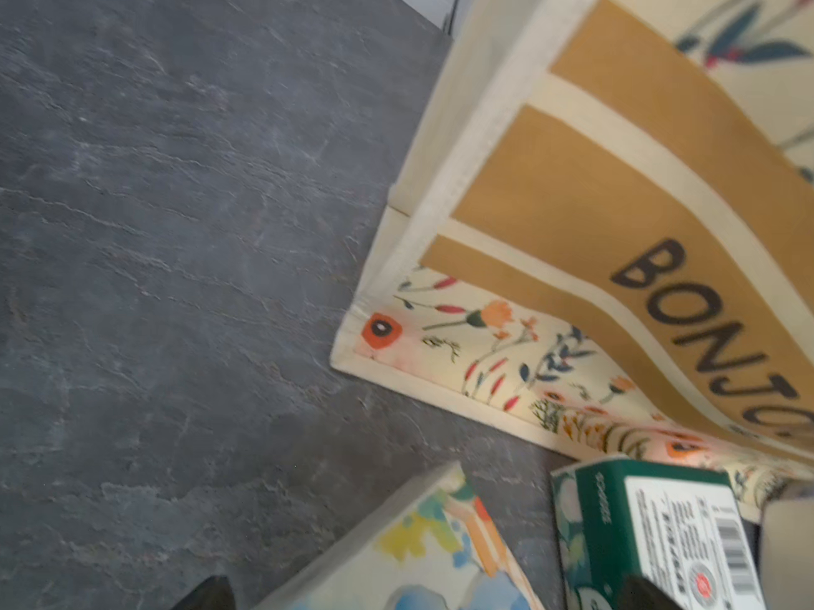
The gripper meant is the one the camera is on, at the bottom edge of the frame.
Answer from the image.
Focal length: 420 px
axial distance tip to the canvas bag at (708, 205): 2.7 in
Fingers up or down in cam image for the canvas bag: up
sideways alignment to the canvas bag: 3.3 in to the right
